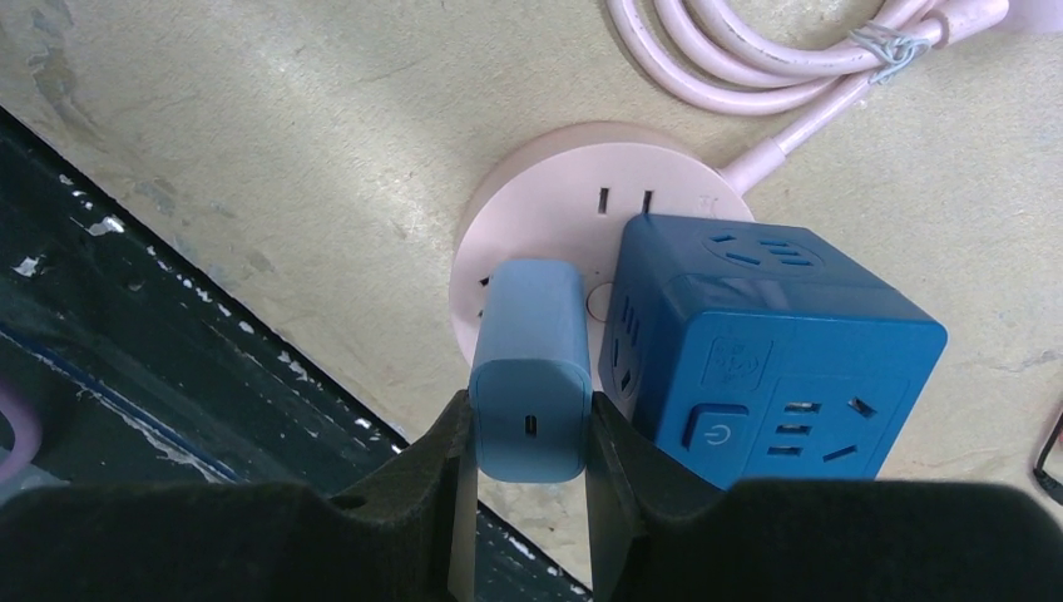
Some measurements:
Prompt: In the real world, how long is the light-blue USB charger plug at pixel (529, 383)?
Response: 0.059 m

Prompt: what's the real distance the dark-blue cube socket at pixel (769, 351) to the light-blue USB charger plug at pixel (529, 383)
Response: 0.051 m

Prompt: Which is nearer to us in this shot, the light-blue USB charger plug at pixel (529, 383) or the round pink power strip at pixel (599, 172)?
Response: The light-blue USB charger plug

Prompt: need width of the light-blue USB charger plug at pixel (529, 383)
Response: 0.026 m

